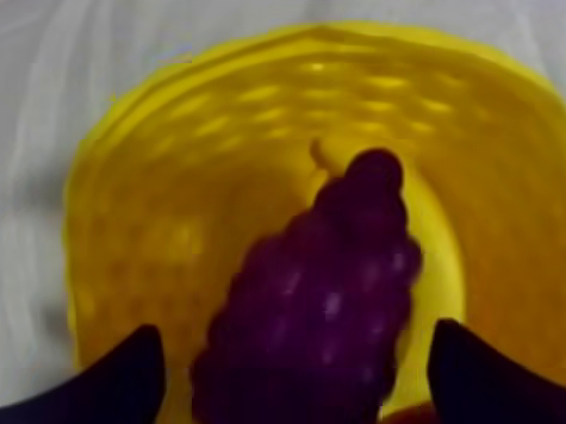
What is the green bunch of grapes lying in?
The grapes are purple, not green; they're in a basket.
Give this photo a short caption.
Purple grapes in a yellow basket
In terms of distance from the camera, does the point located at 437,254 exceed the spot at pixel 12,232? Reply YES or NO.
NO
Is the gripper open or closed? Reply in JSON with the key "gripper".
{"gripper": "open"}
